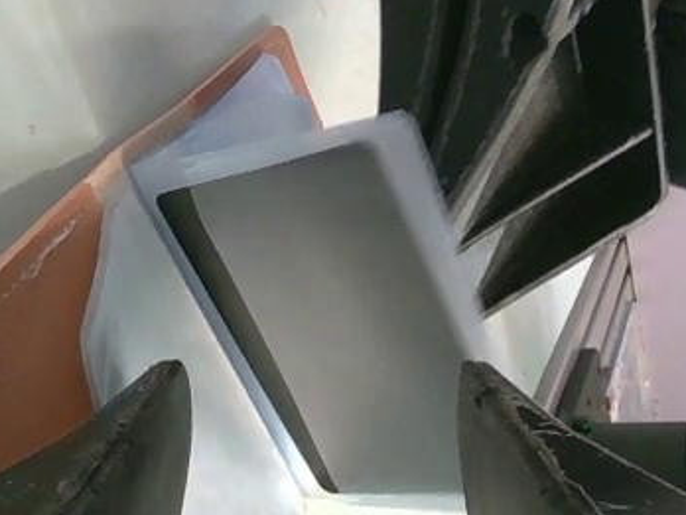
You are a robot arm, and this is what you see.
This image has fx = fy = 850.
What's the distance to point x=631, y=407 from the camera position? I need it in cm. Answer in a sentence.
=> Relative to the camera, point x=631, y=407 sits at a depth of 64.7 cm.
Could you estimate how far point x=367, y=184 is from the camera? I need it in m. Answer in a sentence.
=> Point x=367, y=184 is at a depth of 0.151 m.
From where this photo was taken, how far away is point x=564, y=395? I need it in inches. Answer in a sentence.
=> Looking through the camera, point x=564, y=395 is about 18.8 in away.
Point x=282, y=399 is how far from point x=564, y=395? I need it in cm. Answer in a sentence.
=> Taking depth into account, point x=564, y=395 and point x=282, y=399 are 31.8 cm apart.
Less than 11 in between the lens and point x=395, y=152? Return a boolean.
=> True
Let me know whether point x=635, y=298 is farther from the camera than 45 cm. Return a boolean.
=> True
